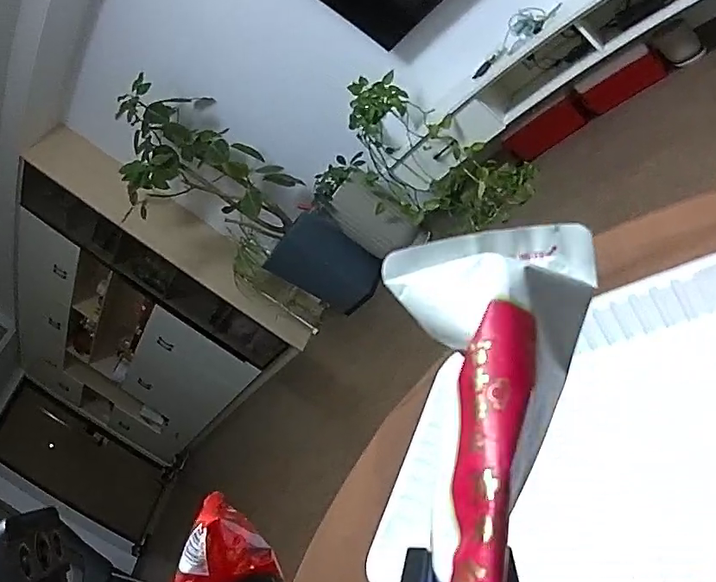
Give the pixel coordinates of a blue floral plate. No blue floral plate in view
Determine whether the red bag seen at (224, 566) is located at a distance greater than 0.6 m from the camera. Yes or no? No
